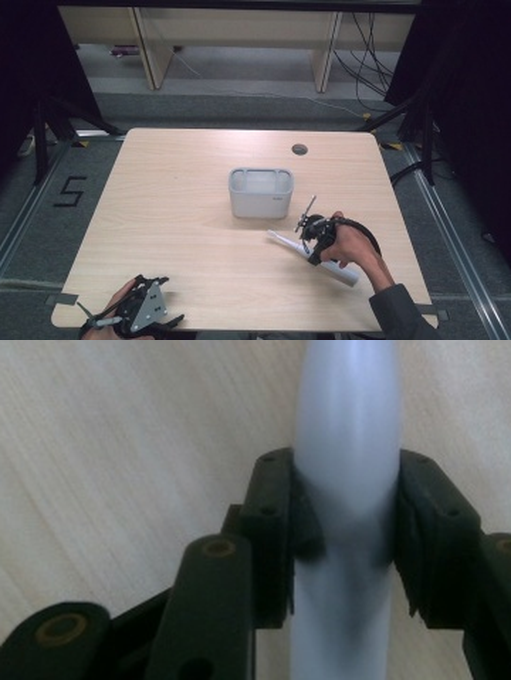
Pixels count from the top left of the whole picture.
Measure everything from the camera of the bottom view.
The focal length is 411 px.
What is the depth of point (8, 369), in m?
0.12
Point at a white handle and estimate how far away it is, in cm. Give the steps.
Pixel: (347, 416)
Opposite edges: (294, 451), (398, 455)
Size in the image = sqrt((398 - 294)^2 + (455 - 451)^2) = 104 px
Physical size: about 2.2 cm
Depth = focal length * physical size / size in the image = 411 * 2.2 / 104 = 8.7 cm
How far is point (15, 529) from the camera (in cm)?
12.6
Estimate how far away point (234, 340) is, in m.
0.11
